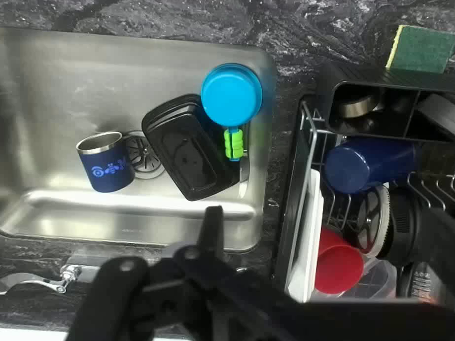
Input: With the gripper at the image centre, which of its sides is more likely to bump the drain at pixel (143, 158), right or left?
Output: Left
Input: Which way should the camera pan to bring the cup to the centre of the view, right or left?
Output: Left
